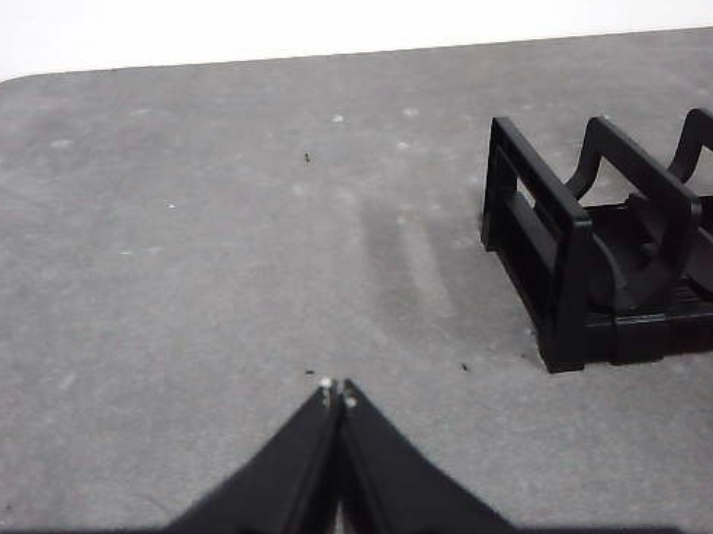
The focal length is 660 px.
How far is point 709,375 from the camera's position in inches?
11.84

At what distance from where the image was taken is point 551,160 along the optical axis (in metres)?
0.496

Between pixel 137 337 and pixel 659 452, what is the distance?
9.65 inches

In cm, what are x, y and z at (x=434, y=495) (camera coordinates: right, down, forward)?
(1.0, 3.0, 8.6)

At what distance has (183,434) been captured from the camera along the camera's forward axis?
0.280 metres

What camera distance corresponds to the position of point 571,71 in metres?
0.658

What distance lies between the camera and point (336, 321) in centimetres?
34.2

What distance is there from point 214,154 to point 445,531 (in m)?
0.500

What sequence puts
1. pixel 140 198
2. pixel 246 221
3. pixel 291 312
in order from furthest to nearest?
1. pixel 140 198
2. pixel 246 221
3. pixel 291 312

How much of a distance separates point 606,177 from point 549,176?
191 mm

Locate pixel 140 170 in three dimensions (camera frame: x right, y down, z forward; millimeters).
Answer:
(-167, -75, 507)

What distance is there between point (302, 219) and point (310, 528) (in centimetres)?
34.6

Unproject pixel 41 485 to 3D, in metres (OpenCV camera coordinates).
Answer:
(-0.125, 0.087, 0.260)

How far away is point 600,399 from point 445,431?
0.071 m

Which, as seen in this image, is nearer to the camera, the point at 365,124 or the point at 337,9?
the point at 365,124

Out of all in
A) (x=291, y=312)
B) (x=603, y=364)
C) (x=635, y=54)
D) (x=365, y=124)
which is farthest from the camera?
(x=635, y=54)

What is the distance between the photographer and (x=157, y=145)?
54.8 cm

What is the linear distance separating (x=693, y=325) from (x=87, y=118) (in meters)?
0.532

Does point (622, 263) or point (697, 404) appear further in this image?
point (622, 263)

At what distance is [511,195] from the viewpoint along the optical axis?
1.215 ft

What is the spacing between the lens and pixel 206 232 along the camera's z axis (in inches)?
16.60

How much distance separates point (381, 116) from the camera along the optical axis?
1.908ft

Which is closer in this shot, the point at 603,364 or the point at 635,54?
the point at 603,364
